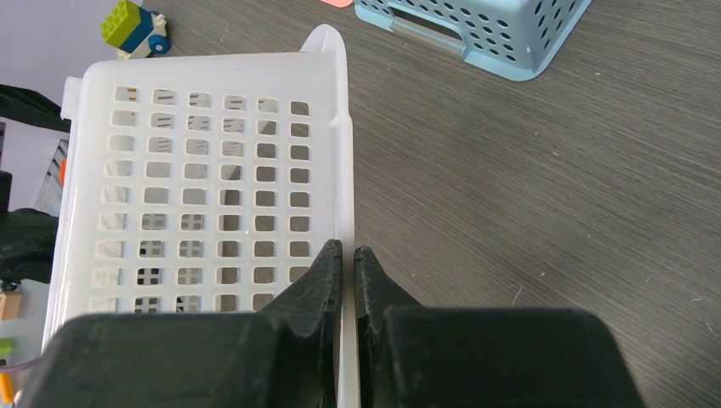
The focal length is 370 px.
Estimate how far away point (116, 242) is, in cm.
14.2
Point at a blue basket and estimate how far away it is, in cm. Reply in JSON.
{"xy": [507, 34], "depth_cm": 25.6}
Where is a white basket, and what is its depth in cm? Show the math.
Position in the image: (208, 191)
Opposite edges: (62, 204), (352, 157)
Apparent size = sqrt((352 - 62)^2 + (204 - 157)^2) = 294 px
True size ≈ 11.4 cm
Depth = focal length * true size / apparent size = 370 * 11.4 / 294 = 14.3 cm
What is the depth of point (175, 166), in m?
0.15
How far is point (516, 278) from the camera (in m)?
0.28
